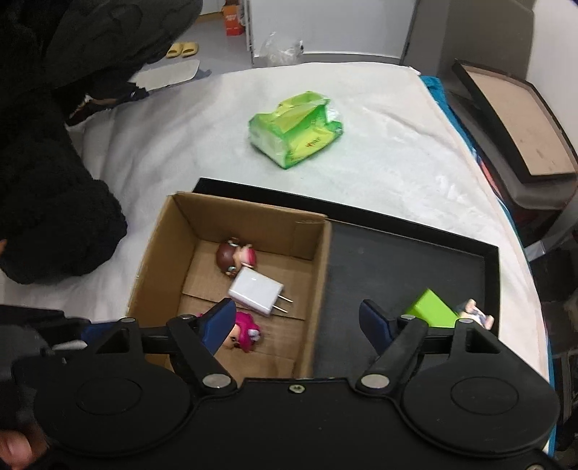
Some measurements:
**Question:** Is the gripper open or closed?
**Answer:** It is open.

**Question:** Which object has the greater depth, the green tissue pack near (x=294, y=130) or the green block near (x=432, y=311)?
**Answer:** The green tissue pack.

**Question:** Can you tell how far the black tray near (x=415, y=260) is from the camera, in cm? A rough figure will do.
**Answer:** 32 centimetres.

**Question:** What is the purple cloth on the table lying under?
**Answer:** The cloth is white, not purple; it's under the tray.

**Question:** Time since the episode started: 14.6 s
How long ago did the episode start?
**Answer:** 14.6 s

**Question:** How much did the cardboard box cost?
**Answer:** I can't tell the box's price from a photo.

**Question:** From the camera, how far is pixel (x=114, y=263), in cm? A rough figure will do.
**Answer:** 32 centimetres.

